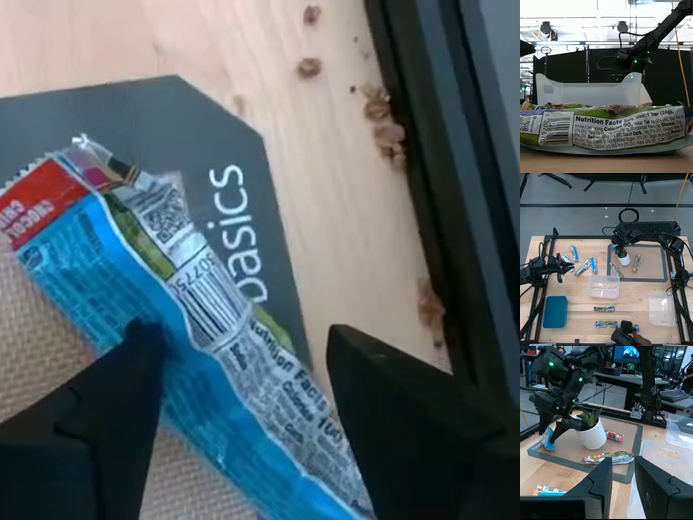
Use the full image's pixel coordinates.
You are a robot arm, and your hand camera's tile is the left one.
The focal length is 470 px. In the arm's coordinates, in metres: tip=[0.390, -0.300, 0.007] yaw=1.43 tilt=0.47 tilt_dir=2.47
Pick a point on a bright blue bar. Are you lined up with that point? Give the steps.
Bright blue bar: pixel (172, 326)
Spot straight below the gripper: (233, 337)
Offset right in the image ≈ -0.020 m
Offset up in the image ≈ 0.005 m
Image right, in the arm's axes = (cos(yaw), sin(yaw)) = (cos(1.43), sin(1.43)) = (0.140, 0.990)
Image up, in the arm's axes = (-sin(yaw), cos(yaw)) = (-0.990, 0.140)
Move = offset right × image right + offset up × image up = -0.020 × (0.140, 0.990) + 0.005 × (-0.990, 0.140) = (-0.008, -0.019) m
New position = tip + move = (0.390, -0.300) + (-0.008, -0.019) = (0.382, -0.319) m
Length of the move = √((-0.008)² + (-0.019)²) = 0.021 m
Lined up (within 0.02 m)? 0.021 ≥ 0.02, so no
